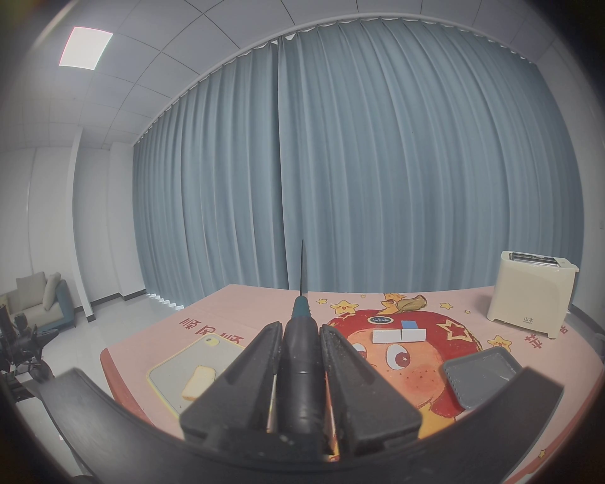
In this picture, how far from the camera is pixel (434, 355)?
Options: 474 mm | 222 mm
222 mm
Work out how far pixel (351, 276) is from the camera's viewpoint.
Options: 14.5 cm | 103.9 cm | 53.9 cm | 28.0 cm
103.9 cm
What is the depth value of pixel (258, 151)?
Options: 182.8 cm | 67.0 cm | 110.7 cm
110.7 cm
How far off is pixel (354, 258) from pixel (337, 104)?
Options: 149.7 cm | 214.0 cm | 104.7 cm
104.7 cm
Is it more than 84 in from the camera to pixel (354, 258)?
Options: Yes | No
No
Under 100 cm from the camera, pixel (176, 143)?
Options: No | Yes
No
